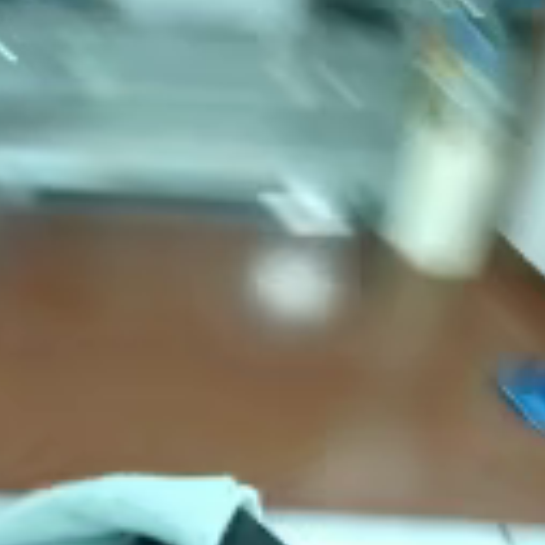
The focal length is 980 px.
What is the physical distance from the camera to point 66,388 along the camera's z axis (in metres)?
1.174

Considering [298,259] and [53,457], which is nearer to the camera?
[53,457]

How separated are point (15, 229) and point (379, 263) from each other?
572 millimetres

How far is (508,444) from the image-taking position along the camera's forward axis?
1.181 m

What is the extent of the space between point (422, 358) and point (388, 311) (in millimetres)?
124

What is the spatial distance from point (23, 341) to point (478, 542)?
613 mm

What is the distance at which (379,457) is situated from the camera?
1.130m

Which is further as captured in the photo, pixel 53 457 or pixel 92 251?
pixel 92 251

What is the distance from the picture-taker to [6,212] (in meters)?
1.554

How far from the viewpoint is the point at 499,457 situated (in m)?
1.156

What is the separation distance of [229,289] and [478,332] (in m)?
0.356

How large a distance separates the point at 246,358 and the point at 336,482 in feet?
0.830

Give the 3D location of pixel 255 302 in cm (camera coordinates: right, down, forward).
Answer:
(-2.5, 4.3, 140.6)

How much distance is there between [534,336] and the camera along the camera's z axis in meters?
1.402

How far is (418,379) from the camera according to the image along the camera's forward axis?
4.202 ft

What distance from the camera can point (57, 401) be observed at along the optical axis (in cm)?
114.8

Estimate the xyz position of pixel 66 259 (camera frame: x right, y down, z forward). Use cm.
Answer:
(-30.9, -2.0, 146.2)

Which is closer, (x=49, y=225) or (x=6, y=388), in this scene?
(x=6, y=388)

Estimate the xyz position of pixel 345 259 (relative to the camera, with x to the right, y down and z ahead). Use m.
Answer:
(0.114, -0.020, 1.561)

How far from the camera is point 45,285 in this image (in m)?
1.387

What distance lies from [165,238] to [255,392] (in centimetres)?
42.6
